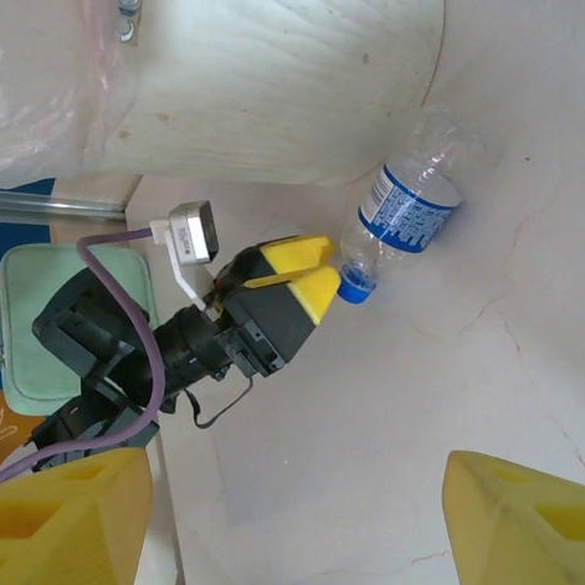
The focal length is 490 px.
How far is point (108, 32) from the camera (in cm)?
22.0
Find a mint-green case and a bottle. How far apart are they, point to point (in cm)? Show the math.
Mint-green case: pixel (37, 384), depth ≈ 67.9 cm
Bottle: pixel (412, 198), depth ≈ 31.4 cm
Gap in the image plane ≈ 47.0 cm
Depth gap = 67.9 - 31.4 = 36.5 cm
Straight-line distance = √(gap in the image plane² + depth gap²) = √(47.0² + 36.5²) = 59.5 cm
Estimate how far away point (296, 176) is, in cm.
39.3
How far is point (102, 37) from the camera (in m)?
0.22
